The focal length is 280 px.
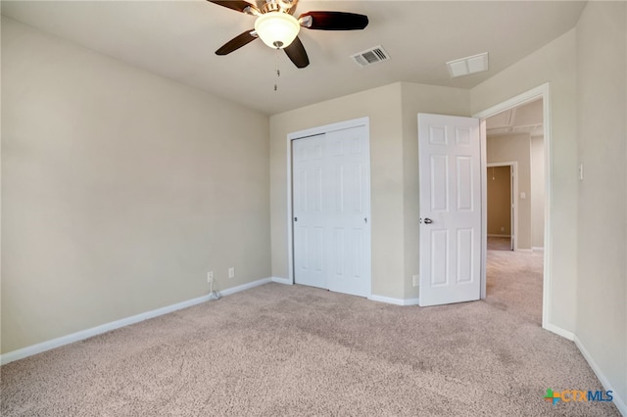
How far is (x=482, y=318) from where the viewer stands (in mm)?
2729

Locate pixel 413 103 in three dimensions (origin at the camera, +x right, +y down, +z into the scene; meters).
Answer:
(1.13, -1.19, 3.19)

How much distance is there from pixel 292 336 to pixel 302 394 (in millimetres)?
773

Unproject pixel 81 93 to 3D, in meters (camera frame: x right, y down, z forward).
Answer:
(-1.99, -0.99, 2.43)

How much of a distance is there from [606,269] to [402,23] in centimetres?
213

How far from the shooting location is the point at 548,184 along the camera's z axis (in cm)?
241

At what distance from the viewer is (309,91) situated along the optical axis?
340cm

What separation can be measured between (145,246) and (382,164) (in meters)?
2.69

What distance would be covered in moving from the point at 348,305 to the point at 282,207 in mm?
1741

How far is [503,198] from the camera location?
8.43m

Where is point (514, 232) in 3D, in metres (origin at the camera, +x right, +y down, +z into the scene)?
(4.63, 0.55, 6.52)

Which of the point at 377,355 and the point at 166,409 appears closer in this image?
the point at 166,409

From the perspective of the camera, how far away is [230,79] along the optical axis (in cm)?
307

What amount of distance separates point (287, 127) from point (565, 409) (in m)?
3.86

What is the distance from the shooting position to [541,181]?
6562mm

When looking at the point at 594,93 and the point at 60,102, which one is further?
the point at 60,102

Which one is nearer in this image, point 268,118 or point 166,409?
point 166,409

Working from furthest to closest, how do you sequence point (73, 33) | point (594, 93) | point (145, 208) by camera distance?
point (145, 208), point (73, 33), point (594, 93)

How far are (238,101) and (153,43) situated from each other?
53.8 inches

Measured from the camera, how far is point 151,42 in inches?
93.5

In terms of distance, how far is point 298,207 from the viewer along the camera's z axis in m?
4.12

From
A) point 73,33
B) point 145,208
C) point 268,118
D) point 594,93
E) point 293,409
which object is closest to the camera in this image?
point 293,409

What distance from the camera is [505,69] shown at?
9.31 feet
